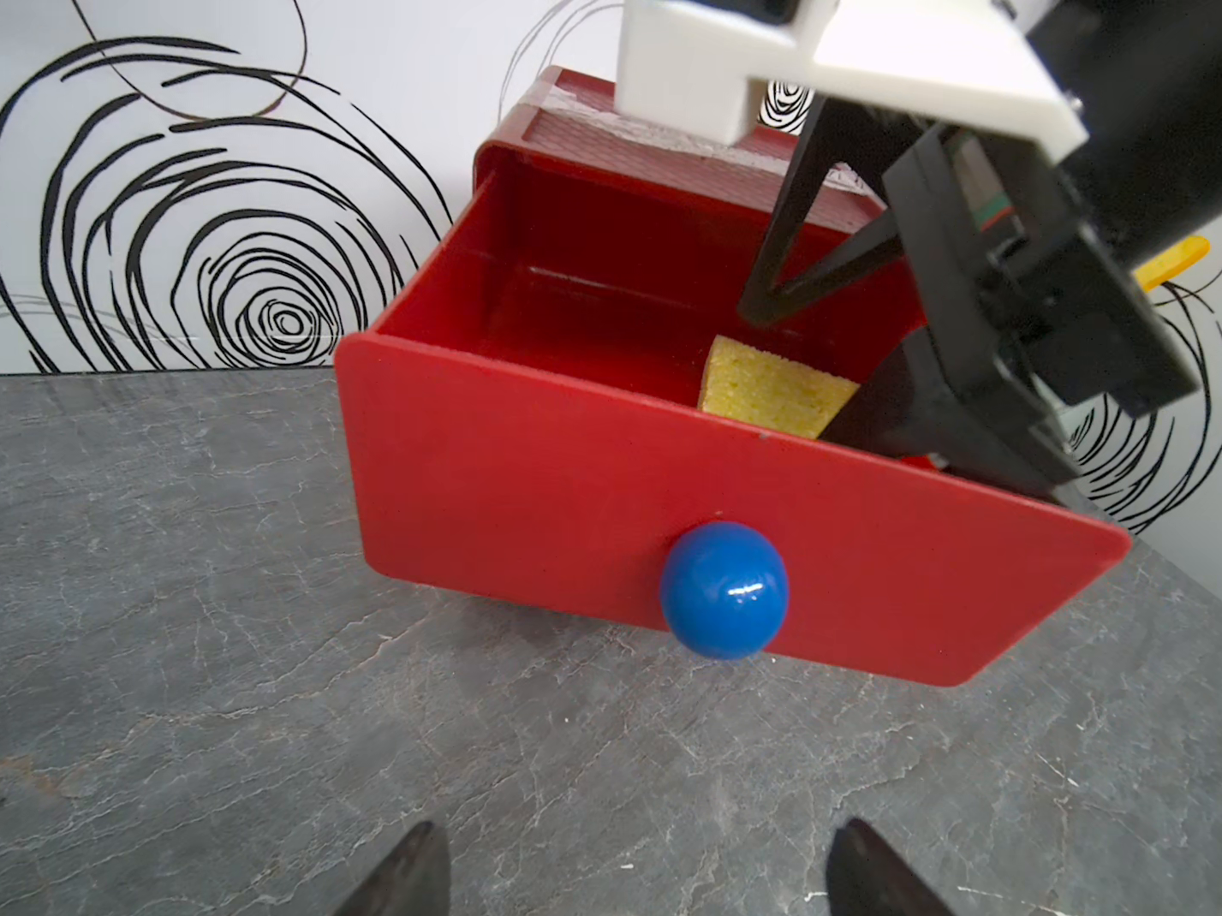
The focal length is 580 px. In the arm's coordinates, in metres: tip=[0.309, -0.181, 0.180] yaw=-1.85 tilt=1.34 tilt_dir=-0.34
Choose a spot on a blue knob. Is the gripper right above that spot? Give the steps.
Blue knob: pixel (724, 586)
Spot straight below the gripper: below the picture
Offset right in the picture ~ 0.017 m
Offset up in the picture ~ 0.049 m
Picture right, in the arm's axes = (cos(yaw), sin(yaw)) = (cos(-1.85), sin(-1.85)) = (-0.276, -0.961)
Picture up, in the arm's axes = (-sin(yaw), cos(yaw)) = (0.961, -0.276)
Move = offset right * picture right + offset up * picture up = 0.017 * (-0.276, -0.961) + 0.049 * (0.961, -0.276) = (0.042, -0.030) m
Goal = tip + move = (0.309, -0.181) + (0.042, -0.030) = (0.351, -0.211) m
Length of the move = sqrt(0.042**2 + (-0.030)**2) = 0.052 m
Lined up (within 0.02 m)? 0.052 >= 0.02, so no
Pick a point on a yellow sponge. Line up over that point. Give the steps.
Yellow sponge: pixel (764, 390)
Spot straight below the gripper: below the picture
Offset right in the picture ~ 0.053 m
Offset up in the picture ~ 0.167 m
Picture right, in the arm's axes = (cos(yaw), sin(yaw)) = (cos(-1.85), sin(-1.85)) = (-0.276, -0.961)
Picture up, in the arm's axes = (-sin(yaw), cos(yaw)) = (0.961, -0.276)
Move = offset right * picture right + offset up * picture up = 0.053 * (-0.276, -0.961) + 0.167 * (0.961, -0.276) = (0.146, -0.097) m
Goal = tip + move = (0.309, -0.181) + (0.146, -0.097) = (0.455, -0.278) m
Length of the move = sqrt(0.146**2 + (-0.097)**2) = 0.175 m
Lined up to begin with (within 0.02 m)? 0.175 >= 0.02, so no
